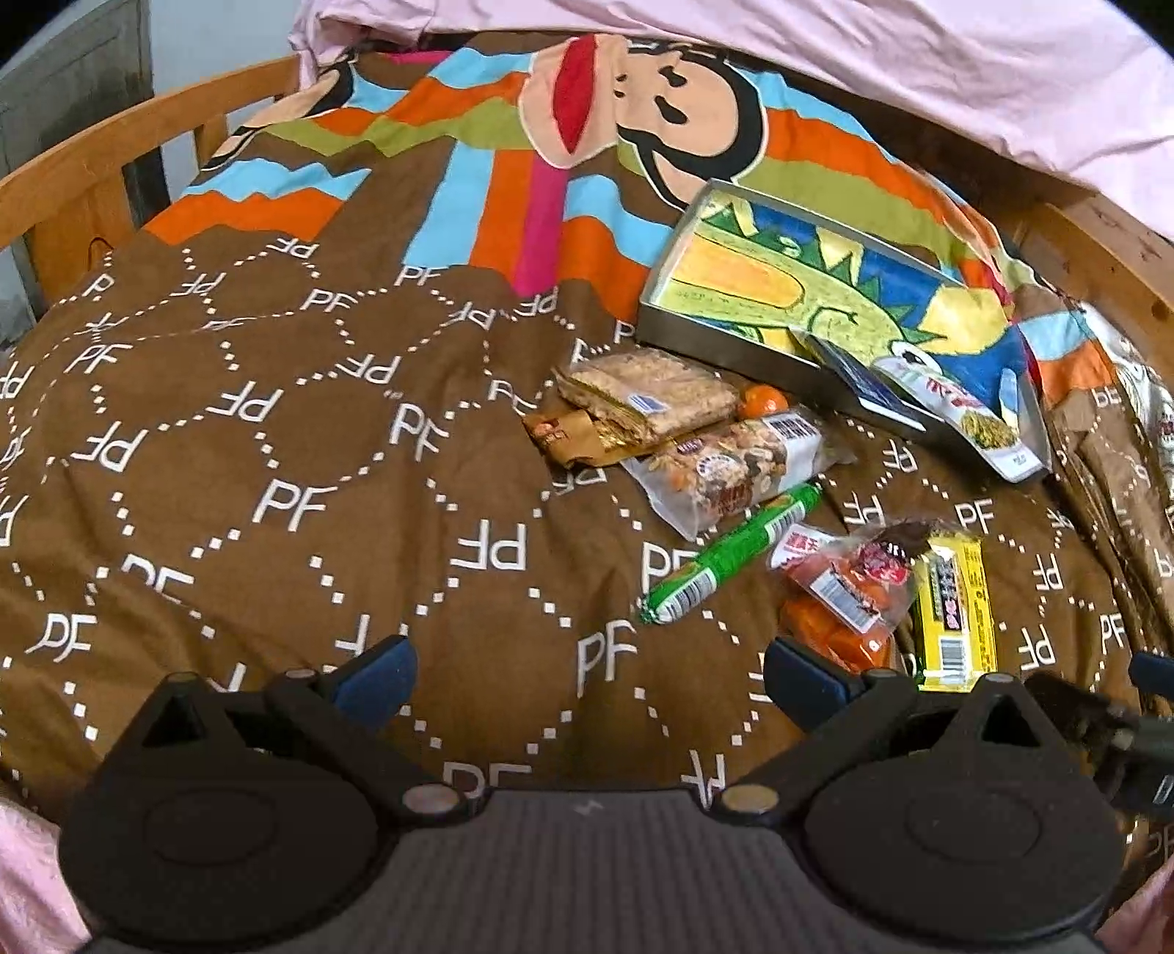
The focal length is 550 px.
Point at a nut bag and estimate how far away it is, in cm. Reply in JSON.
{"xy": [734, 465], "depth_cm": 26.9}
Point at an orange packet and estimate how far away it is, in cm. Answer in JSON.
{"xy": [844, 599], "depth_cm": 22.5}
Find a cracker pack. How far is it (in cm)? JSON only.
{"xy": [645, 391], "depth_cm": 29.9}
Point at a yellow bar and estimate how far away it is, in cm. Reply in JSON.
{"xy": [953, 605], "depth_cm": 24.6}
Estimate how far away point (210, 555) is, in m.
0.18
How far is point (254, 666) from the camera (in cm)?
15.8
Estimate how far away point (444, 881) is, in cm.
4.5
